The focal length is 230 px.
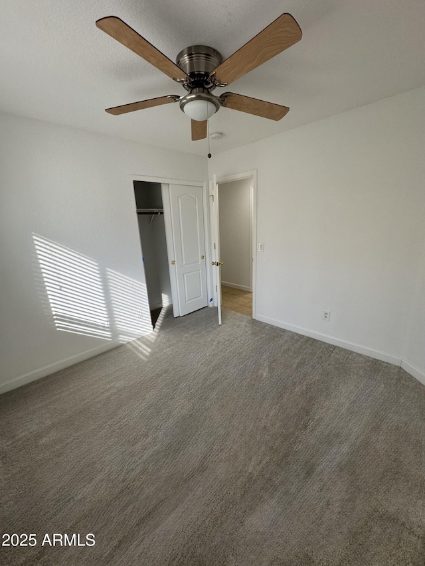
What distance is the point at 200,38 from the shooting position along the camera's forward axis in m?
1.28

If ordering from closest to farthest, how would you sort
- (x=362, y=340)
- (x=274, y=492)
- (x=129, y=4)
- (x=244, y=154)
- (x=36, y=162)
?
(x=129, y=4) < (x=274, y=492) < (x=36, y=162) < (x=362, y=340) < (x=244, y=154)

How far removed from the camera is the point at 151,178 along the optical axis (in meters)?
3.01

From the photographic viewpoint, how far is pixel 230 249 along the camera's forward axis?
5137 mm

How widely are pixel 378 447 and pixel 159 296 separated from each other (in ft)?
11.7

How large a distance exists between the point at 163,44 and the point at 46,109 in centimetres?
132

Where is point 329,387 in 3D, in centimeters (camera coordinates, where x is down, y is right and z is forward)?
(97, 109, 212)

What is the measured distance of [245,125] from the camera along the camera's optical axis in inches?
95.1

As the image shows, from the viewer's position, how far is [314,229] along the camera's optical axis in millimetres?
2689

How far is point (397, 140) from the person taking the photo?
201 centimetres

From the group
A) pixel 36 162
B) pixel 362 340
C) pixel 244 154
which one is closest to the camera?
pixel 36 162

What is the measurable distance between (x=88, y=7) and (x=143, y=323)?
288cm

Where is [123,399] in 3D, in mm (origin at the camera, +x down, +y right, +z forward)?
(1061, -805, 2066)

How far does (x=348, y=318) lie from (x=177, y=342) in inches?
82.7

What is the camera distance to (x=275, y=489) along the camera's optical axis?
134cm

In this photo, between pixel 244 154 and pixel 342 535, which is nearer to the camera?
pixel 342 535

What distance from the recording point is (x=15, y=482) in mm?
1429

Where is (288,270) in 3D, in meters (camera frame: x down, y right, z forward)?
(-0.17, 1.02, 3.04)

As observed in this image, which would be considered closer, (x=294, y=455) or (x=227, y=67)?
(x=227, y=67)

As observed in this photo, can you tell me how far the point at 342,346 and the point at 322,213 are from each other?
1574 millimetres

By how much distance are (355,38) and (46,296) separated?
3.16 meters

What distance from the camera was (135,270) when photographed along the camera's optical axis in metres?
3.04

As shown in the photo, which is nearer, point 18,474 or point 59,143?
point 18,474
